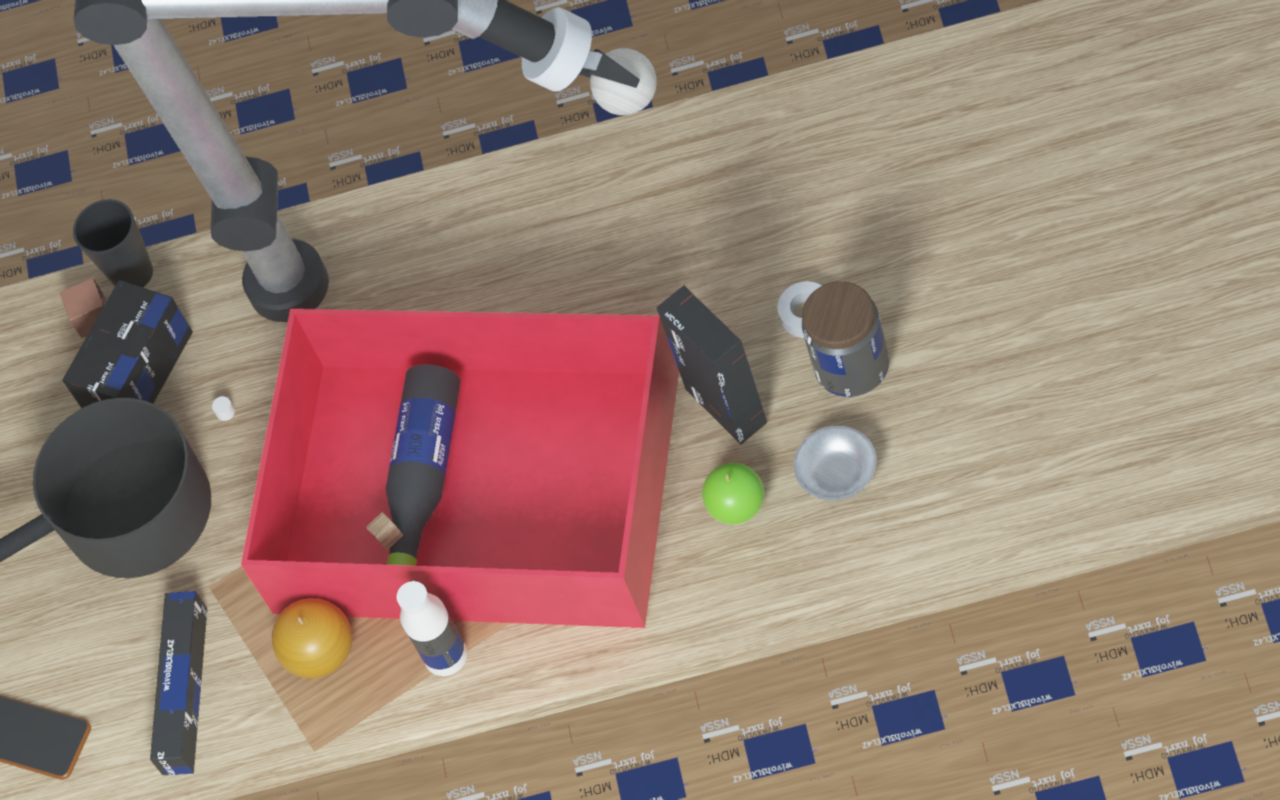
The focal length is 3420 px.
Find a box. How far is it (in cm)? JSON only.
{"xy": [179, 683], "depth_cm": 351.5}
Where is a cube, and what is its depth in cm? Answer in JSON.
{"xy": [83, 305], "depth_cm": 376.5}
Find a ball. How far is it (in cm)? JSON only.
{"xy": [622, 93], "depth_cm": 340.6}
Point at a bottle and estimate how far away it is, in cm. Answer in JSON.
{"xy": [431, 630], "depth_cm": 342.4}
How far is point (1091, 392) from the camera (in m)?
3.533
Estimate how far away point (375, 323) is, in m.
3.611
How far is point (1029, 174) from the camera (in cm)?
367.2
